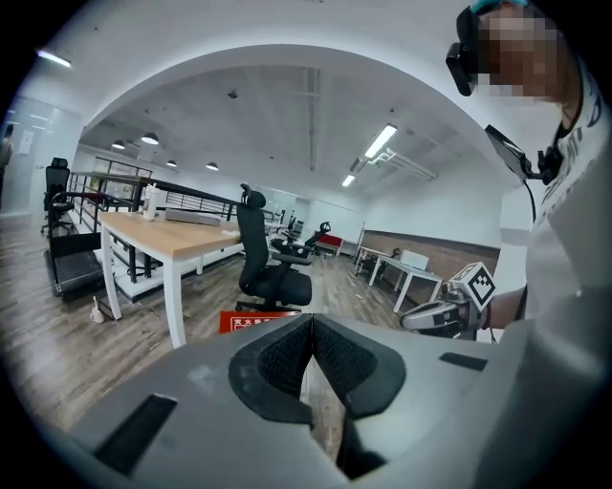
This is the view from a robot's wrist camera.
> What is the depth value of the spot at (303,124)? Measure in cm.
315.5 cm
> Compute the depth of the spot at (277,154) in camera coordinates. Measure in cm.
527.1 cm
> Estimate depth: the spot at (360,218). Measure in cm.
593.0 cm
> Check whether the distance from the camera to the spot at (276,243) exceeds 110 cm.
yes
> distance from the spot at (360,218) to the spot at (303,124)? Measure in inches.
163.8 in
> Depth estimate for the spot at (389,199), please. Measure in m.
4.358 m
